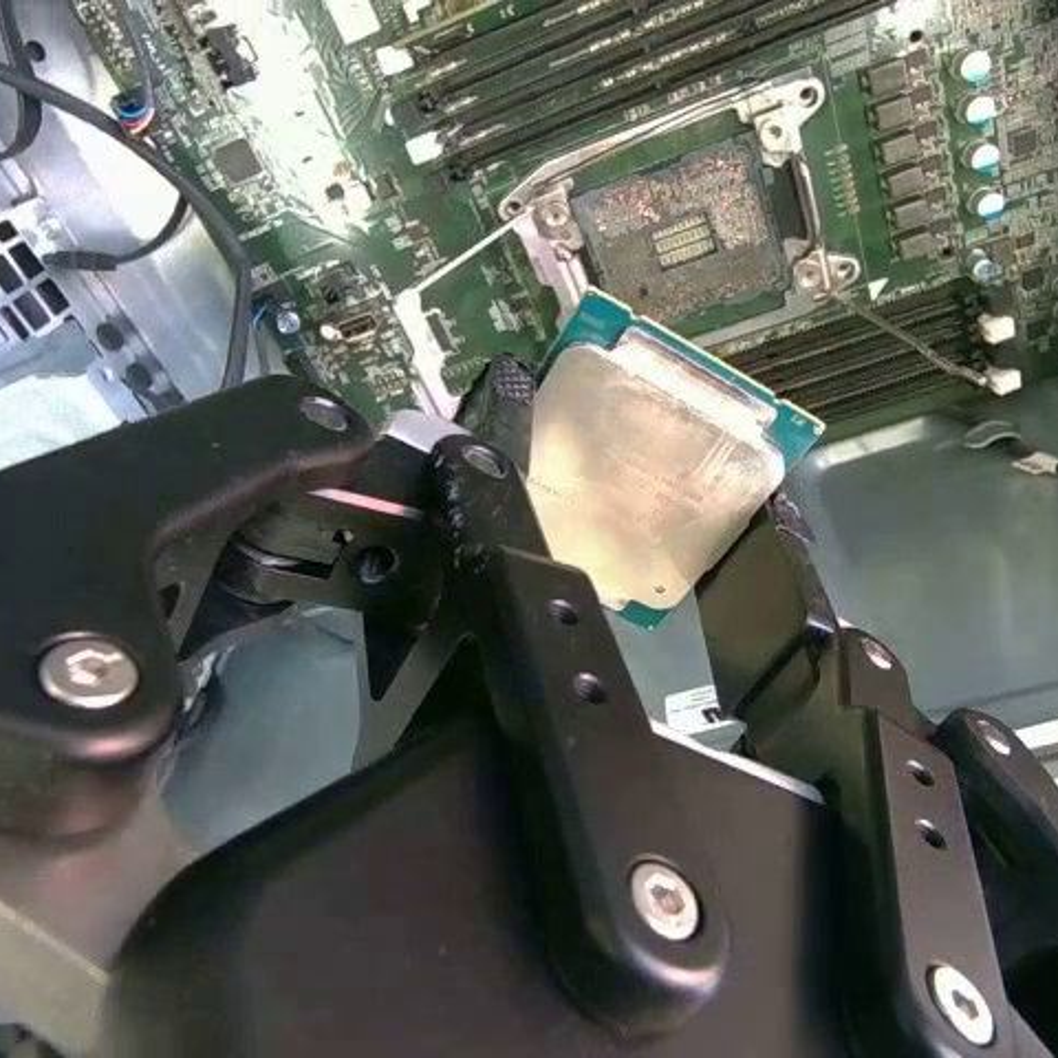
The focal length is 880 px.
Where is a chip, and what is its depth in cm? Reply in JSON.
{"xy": [646, 472], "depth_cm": 14.3}
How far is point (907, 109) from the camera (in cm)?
25.2
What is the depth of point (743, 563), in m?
0.146
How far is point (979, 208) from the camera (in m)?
0.265
